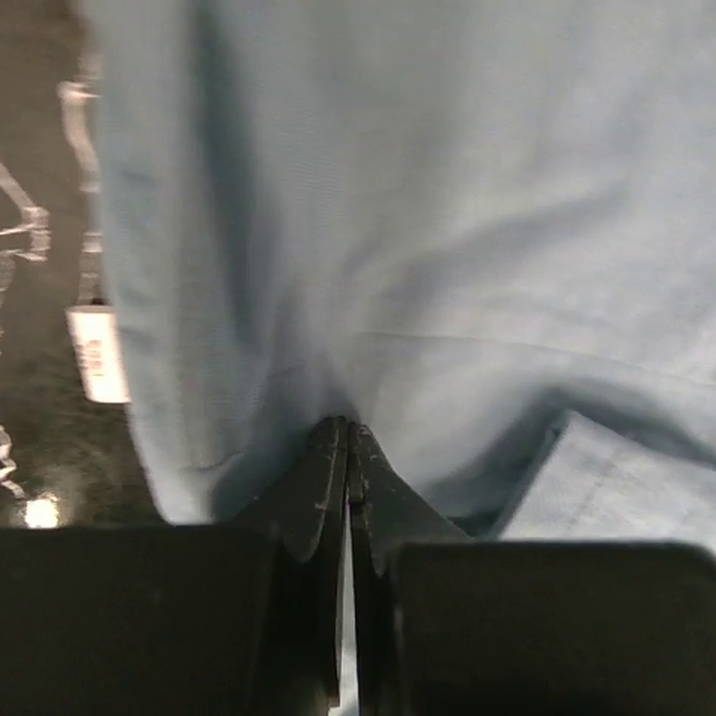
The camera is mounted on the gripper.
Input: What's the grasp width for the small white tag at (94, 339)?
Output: 11mm
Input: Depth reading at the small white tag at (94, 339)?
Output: 144mm
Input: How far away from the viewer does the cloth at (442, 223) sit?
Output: 125mm
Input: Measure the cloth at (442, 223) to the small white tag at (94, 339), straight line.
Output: 89mm
